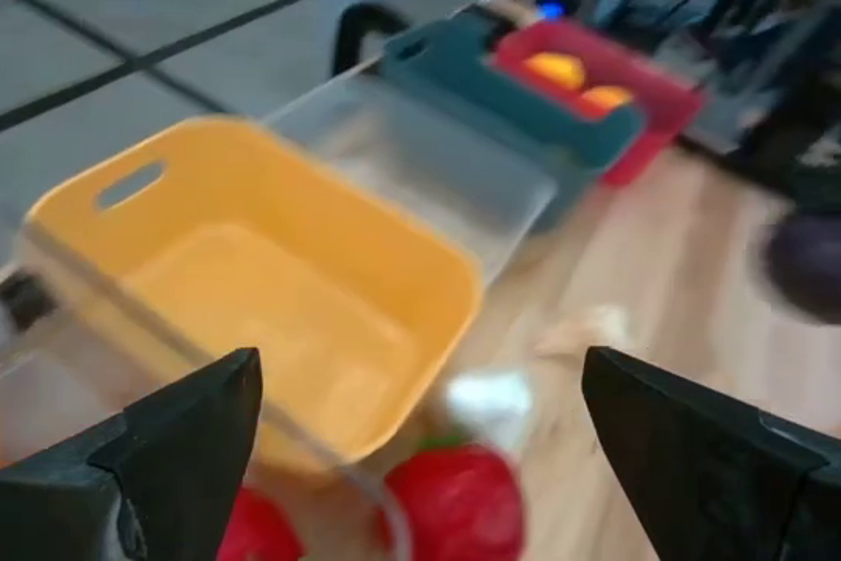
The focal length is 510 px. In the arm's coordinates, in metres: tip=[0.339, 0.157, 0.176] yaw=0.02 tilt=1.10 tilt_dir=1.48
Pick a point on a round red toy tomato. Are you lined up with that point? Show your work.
Round red toy tomato: pixel (453, 485)
Spot straight below the gripper: (360, 500)
Gap right in the image ≈ 0.046 m
Gap up in the image ≈ 0.022 m
Image right, in the arm's axes = (cos(yaw), sin(yaw)) = (cos(0.02), sin(0.02)) = (1.000, 0.020)
Image up, in the arm's axes = (-sin(yaw), cos(yaw)) = (-0.020, 1.000)
Move = gap right × image right + gap up × image up = 0.046 × (1.000, 0.020) + 0.022 × (-0.020, 1.000) = (0.046, 0.023) m
Target = tip + move = (0.339, 0.157) + (0.046, 0.023) = (0.385, 0.180) m
Length of the move = √(0.046² + 0.023²) = 0.051 m
Lined up (within 0.02 m)? 0.051 ≥ 0.02, so no
